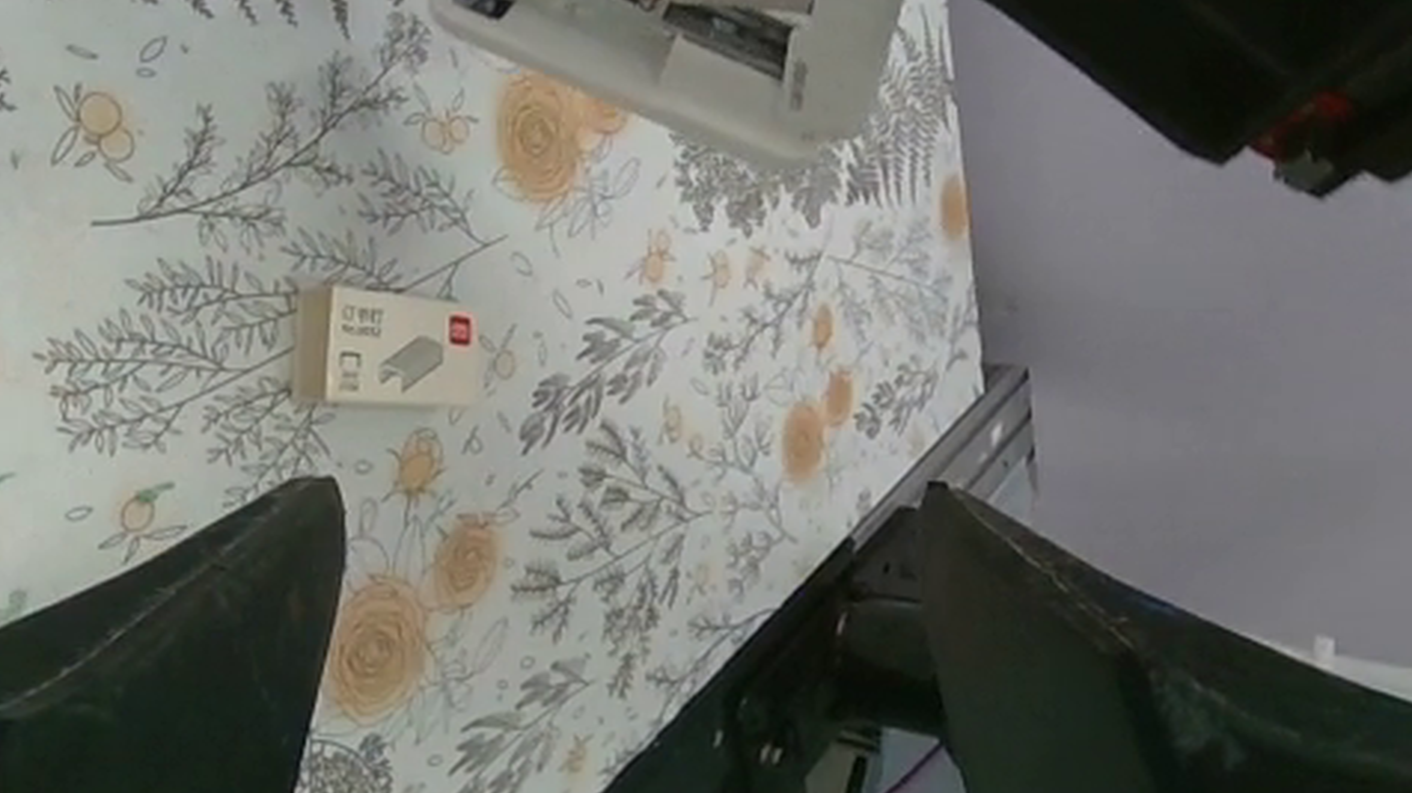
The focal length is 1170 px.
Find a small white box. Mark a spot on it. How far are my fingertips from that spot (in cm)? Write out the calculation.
Where the fingertips would meet: pixel (629, 511), depth: about 14.9 cm
Small white box: pixel (370, 346), depth: about 31.3 cm
Ahead = object depth - fingertip depth = 31.3 - 14.9 = 16.4 cm
Right of the fingertips: about -7.1 cm
Down from the fingertips: about -2.4 cm
Distance = sqrt(ahead^2 + right^2 + down^2) = sqrt(16.4^2 + (-7.1)^2 + (-2.4)^2) = 18.0 cm
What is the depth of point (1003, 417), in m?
0.761
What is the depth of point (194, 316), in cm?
28.7
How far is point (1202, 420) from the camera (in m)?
0.726
